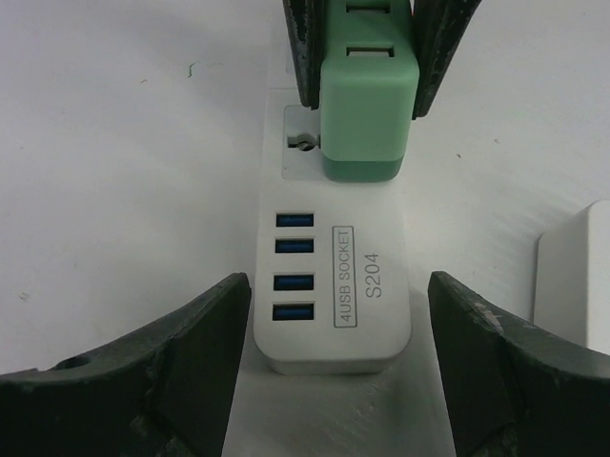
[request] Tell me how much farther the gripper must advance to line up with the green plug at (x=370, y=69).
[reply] 1.7 cm.
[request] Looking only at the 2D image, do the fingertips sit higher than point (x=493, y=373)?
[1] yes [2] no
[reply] [1] yes
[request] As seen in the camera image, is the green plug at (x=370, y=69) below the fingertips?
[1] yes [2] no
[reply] [2] no
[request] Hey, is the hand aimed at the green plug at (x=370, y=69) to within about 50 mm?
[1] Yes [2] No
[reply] [2] No
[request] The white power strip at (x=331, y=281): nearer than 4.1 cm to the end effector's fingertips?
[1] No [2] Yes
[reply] [2] Yes
